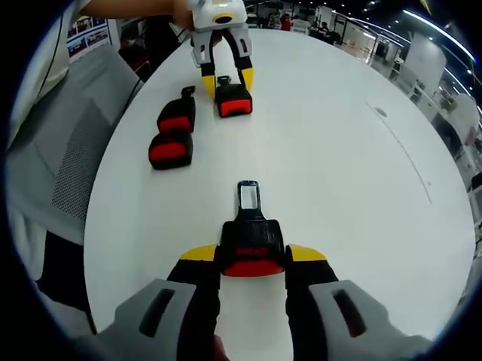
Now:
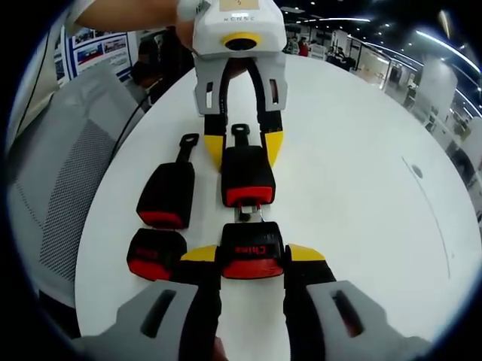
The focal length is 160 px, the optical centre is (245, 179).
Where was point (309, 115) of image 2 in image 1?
[280, 71]
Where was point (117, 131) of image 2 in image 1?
[122, 99]
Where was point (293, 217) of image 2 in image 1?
[267, 125]
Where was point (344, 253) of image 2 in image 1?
[310, 148]
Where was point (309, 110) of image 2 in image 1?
[281, 68]
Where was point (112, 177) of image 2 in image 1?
[125, 125]
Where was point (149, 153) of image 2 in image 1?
[156, 104]
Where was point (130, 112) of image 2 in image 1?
[134, 83]
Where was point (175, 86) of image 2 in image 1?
[166, 61]
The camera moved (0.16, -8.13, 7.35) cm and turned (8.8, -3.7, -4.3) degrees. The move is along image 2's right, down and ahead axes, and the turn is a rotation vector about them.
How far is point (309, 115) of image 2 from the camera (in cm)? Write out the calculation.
In image 1: (280, 71)
Lens distortion: too large to triangulate
Estimated depth: about 28.0 cm
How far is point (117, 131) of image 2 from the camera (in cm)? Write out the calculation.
In image 1: (122, 99)
Lens distortion: too large to triangulate
Estimated depth: about 24.8 cm
